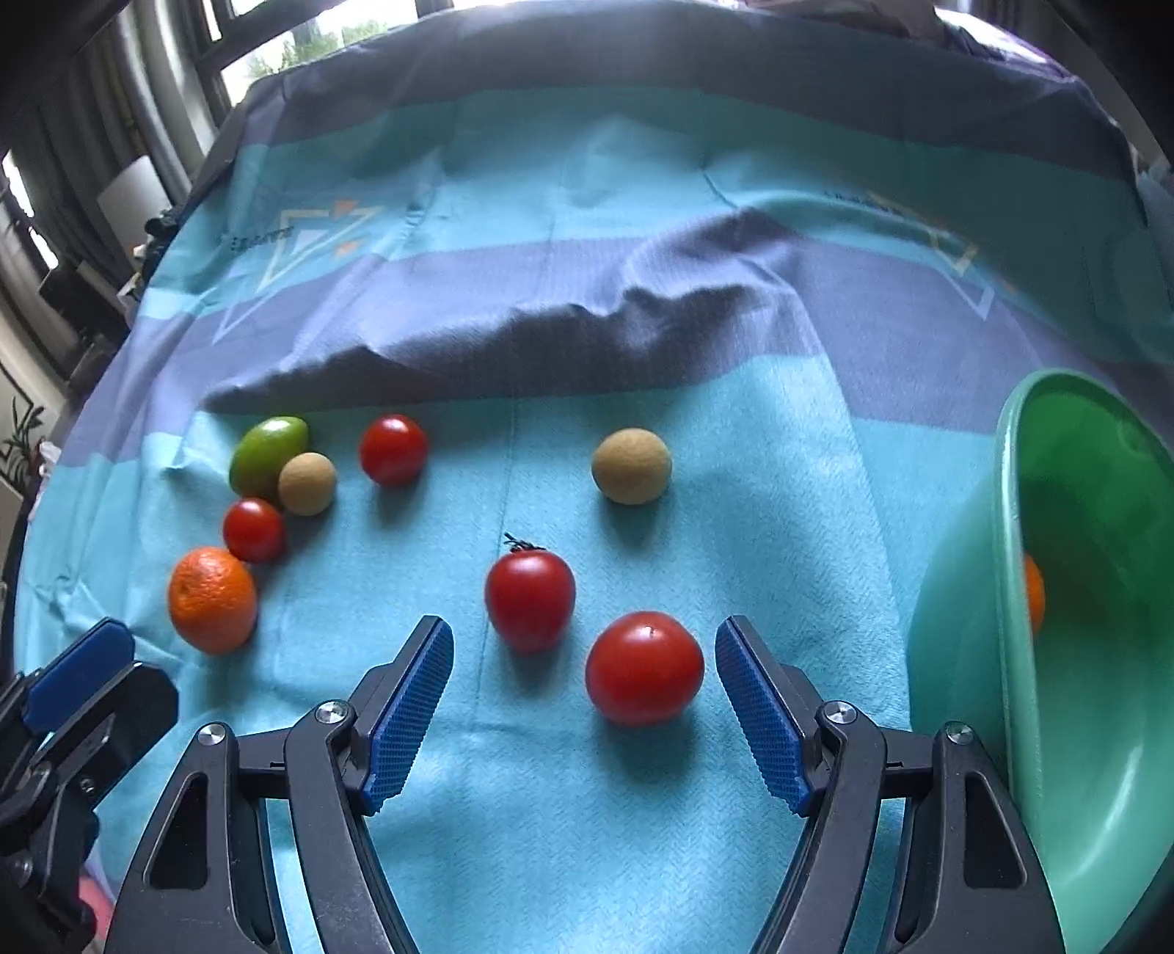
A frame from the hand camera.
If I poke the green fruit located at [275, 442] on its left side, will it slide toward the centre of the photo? yes
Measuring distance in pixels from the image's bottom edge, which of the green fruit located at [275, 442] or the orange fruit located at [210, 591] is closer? the orange fruit
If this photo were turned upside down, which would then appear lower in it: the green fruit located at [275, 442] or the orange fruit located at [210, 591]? the green fruit
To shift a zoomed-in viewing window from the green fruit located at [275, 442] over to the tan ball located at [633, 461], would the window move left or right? right
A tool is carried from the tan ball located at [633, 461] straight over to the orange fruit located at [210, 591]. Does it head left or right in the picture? left
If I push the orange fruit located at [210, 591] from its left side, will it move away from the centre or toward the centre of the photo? toward the centre
